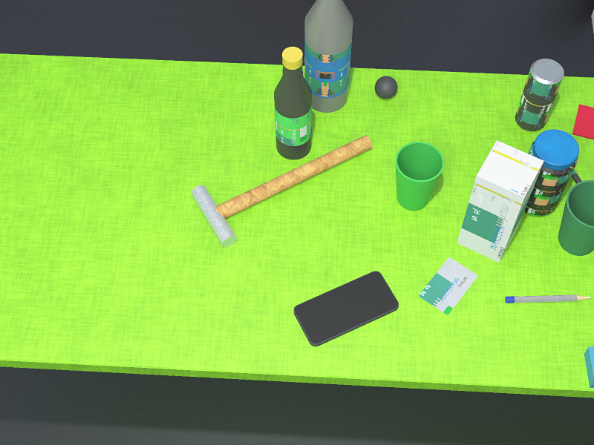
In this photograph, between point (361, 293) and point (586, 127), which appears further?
point (586, 127)

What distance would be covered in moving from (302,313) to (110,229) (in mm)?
343

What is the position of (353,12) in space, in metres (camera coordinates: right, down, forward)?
(0.160, -0.600, 2.646)

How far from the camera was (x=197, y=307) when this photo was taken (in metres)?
1.411

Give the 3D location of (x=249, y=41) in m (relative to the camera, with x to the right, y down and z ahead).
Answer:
(-0.134, -0.509, 2.594)

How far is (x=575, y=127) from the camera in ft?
5.168

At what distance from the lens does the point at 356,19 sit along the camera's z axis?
263.3 centimetres

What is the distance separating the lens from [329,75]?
1513 millimetres

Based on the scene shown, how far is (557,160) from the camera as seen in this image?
1366 mm

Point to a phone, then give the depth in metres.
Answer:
(345, 308), 1.399 metres

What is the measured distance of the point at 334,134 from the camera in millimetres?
1575

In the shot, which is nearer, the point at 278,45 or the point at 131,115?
the point at 131,115

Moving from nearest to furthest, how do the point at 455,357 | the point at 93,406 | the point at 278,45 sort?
the point at 455,357 < the point at 93,406 < the point at 278,45

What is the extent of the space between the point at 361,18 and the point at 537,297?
4.671 ft

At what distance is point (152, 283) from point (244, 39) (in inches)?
51.83

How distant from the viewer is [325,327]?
1.384 m

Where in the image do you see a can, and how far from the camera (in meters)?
[539,94], 1.487 meters

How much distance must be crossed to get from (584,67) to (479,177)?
139.6 centimetres

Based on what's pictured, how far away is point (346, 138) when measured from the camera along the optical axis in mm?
1571
